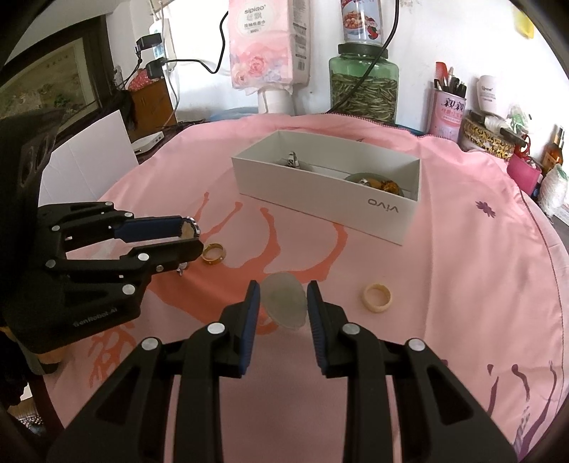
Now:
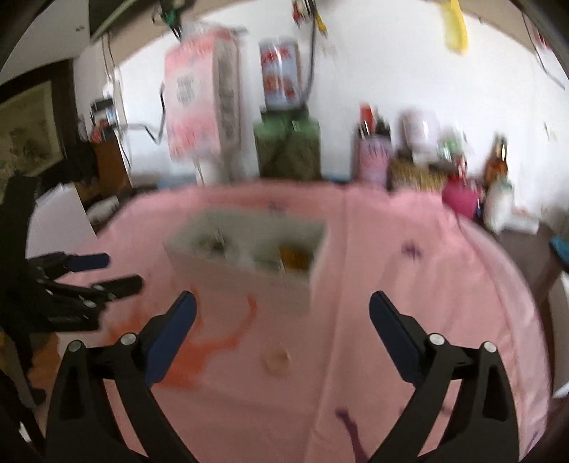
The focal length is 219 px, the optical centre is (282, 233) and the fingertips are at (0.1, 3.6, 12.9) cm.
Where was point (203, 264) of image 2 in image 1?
[284, 176]
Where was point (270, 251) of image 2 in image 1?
[356, 176]
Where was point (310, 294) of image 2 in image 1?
[407, 223]
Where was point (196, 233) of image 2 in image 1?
[266, 154]
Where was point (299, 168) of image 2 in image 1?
[377, 108]
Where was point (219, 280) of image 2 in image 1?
[301, 199]
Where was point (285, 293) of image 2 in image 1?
[381, 218]
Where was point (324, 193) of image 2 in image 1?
[400, 137]
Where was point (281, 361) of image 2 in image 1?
[380, 296]
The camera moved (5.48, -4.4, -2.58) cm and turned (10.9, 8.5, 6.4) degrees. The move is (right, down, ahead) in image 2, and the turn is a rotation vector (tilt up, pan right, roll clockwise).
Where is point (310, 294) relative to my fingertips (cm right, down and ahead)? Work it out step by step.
Match in image 1: (407, 223)
Lens distortion: too large to triangulate
Depth ≈ 18.8 cm
Right of the camera ≈ 2.5 cm
Down from the camera ≈ 5.4 cm
Offset = (right, down, depth) − fingertips = (2.5, 5.4, 18.8) − (0.1, 3.6, 12.9) = (2.4, 1.8, 5.9) cm
Between the fingers? no
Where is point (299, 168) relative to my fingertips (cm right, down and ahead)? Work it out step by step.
Match in image 1: (377, 108)
Lens distortion: too large to triangulate
Depth ≈ 35.4 cm
Right of the camera ≈ 2.8 cm
Down from the camera ≈ -10.8 cm
Offset = (right, down, depth) − fingertips = (2.8, -10.8, 35.4) − (0.1, 3.6, 12.9) = (2.7, -14.4, 22.5) cm
Between the fingers? no
